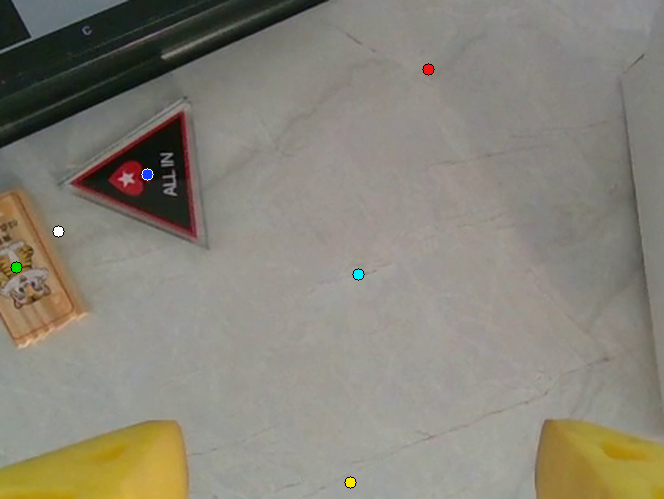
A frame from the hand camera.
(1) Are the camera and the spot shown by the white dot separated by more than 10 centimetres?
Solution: yes
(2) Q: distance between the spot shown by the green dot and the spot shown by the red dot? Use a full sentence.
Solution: The 3D distance between the spot shown by the green dot and the spot shown by the red dot comes to 20.8 centimetres.
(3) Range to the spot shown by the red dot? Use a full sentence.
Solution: The camera is separated from the spot shown by the red dot by 30.6 centimetres.
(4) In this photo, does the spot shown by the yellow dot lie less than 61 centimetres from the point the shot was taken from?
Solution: yes
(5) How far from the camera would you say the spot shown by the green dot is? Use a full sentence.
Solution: The spot shown by the green dot has a depth from the camera of 25.6 centimetres.
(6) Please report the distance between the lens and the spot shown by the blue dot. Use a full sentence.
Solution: Along the camera's viewing axis, the spot shown by the blue dot is 27.4 centimetres out.
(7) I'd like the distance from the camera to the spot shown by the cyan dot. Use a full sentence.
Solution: The spot shown by the cyan dot sits 29.0 centimetres from the camera.
